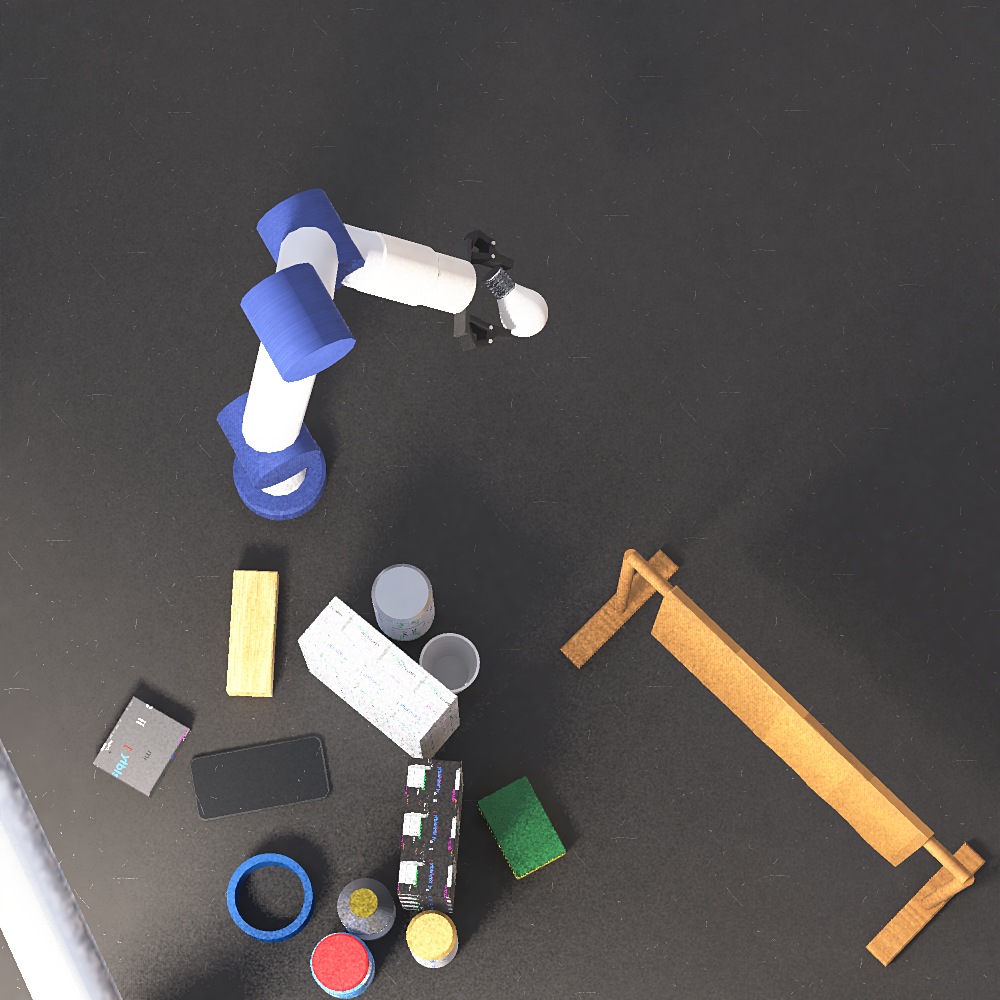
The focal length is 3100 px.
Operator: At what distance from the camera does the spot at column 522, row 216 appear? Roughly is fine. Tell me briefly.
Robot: 3.6 m.
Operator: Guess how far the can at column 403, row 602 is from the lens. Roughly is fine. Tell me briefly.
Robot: Roughly 3.3 m from the viewpoint.
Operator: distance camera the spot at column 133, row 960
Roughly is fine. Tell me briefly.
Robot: 3.4 m.
